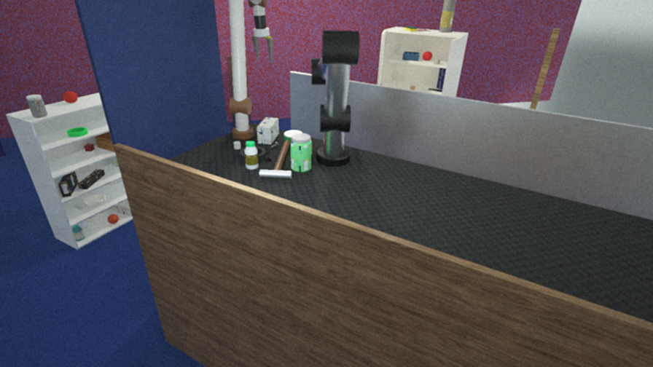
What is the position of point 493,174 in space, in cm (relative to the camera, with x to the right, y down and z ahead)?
(76.2, -4.2, 169.2)

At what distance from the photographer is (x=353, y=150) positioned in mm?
1570

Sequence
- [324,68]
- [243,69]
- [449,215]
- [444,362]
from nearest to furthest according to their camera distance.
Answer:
[444,362] < [449,215] < [324,68] < [243,69]

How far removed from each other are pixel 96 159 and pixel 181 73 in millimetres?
1047

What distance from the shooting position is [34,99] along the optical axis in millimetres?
1892

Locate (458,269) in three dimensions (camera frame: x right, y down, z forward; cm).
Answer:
(27.3, 17.8, 77.0)

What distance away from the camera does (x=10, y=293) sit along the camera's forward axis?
1.943 meters

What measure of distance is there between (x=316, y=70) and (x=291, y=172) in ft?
1.400

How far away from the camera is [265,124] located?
159.7 cm

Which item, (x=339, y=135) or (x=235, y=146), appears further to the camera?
(x=235, y=146)

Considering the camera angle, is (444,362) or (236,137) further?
(236,137)

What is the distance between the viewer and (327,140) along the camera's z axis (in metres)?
1.408

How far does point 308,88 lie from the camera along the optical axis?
1.998 metres

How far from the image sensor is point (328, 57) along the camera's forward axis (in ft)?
3.764

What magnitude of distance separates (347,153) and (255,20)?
35.64 inches

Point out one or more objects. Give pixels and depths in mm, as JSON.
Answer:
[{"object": "box", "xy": [267, 130], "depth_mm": 1573}, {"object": "bottle", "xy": [251, 156], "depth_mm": 1364}, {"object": "jar", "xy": [301, 152], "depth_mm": 1332}, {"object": "hammer", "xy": [278, 165], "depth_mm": 1366}]

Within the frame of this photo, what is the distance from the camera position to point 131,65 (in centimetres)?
140.5

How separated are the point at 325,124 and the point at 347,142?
67.2 centimetres
